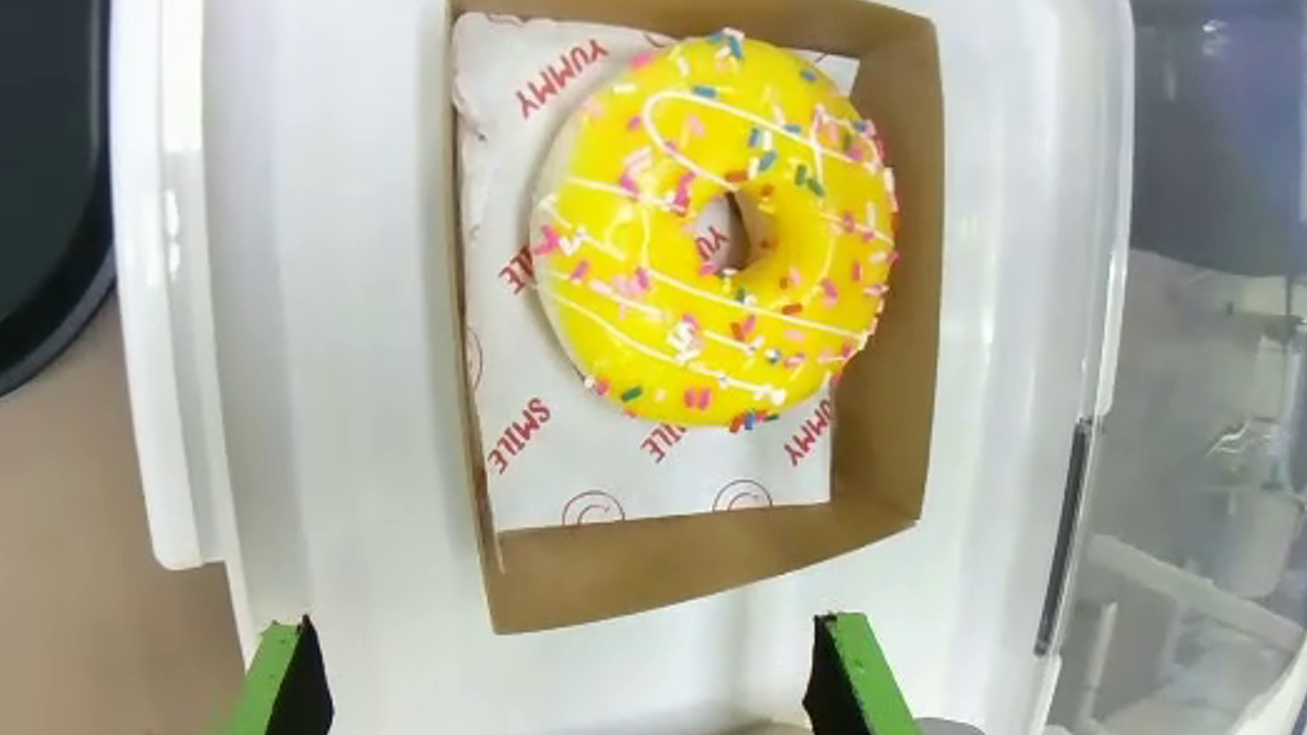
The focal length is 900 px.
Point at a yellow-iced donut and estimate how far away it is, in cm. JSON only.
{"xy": [688, 341], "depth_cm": 20.1}
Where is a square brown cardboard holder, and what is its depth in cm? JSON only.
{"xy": [551, 573], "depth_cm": 21.7}
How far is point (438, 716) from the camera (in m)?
0.234
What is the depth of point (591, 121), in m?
0.194
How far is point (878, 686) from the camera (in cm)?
11.3
